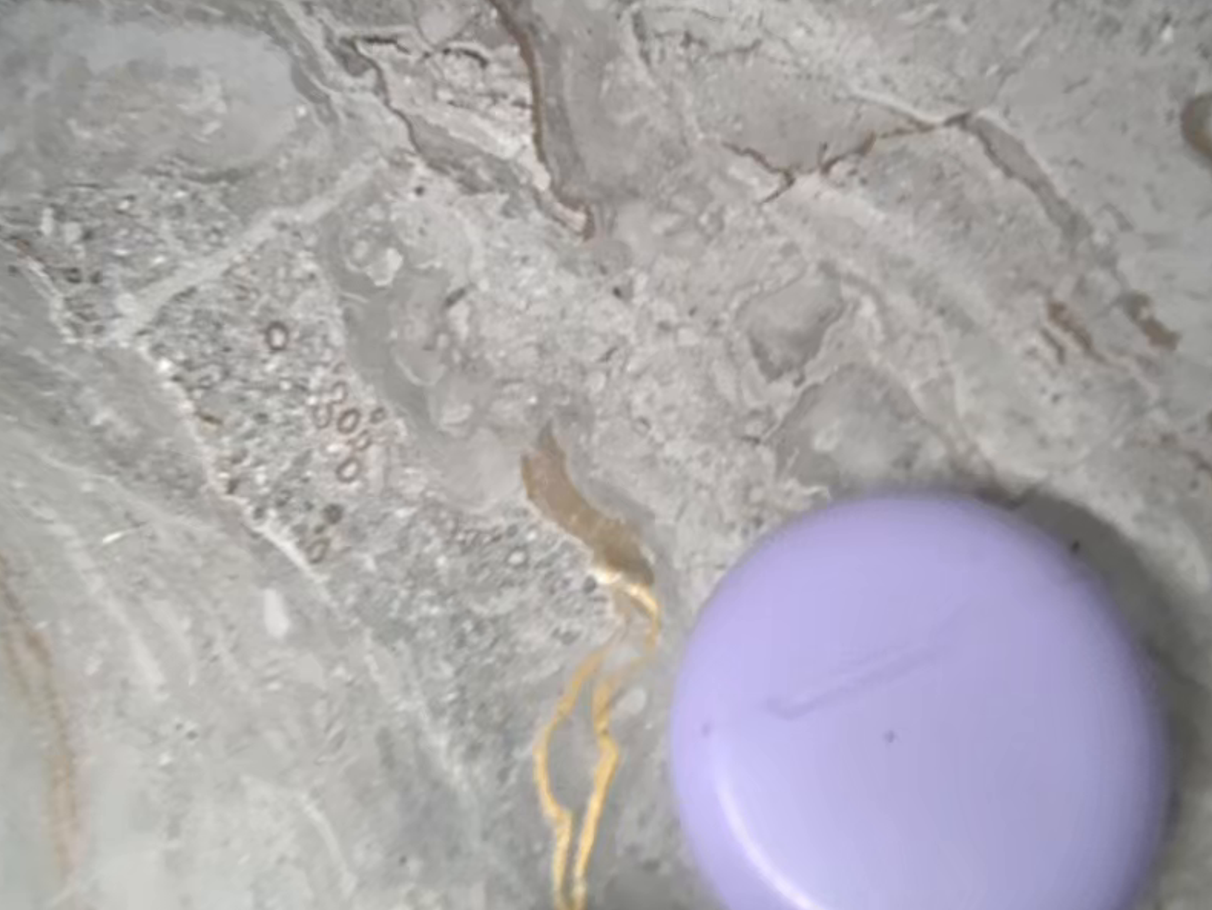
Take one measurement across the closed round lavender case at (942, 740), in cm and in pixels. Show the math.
Actual size ≈ 4.7 cm
Opposite edges: (707, 886), (1126, 627)
Apparent size = √((1126 − 707)² + (886 − 627)²) = 493 px
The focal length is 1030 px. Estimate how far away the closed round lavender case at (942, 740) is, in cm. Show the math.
Depth = focal length × actual size ÷ apparent size = 1030 × 4.7 ÷ 493 = 9.8 cm
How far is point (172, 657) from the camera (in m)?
0.155
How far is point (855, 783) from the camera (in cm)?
9.9
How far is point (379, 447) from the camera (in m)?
0.152
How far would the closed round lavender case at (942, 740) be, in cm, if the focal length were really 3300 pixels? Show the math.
Depth = focal length × actual size ÷ apparent size = 3300 × 4.7 ÷ 493 = 31.5 cm
